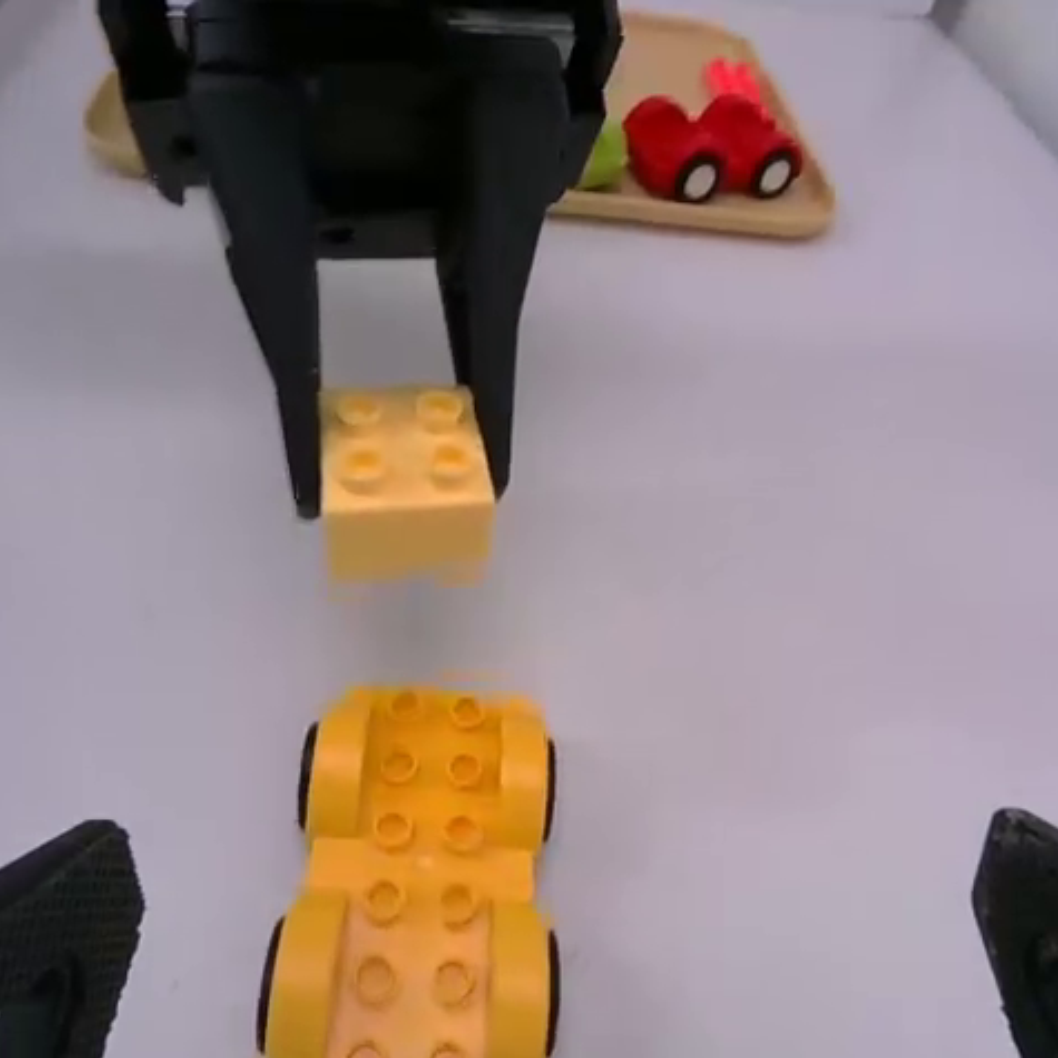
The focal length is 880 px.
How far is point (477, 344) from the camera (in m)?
0.172
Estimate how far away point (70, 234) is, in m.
0.366
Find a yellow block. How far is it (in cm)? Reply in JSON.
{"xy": [408, 502], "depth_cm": 15.9}
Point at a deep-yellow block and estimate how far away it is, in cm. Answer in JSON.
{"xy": [415, 958], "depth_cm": 18.6}
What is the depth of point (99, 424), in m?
0.300
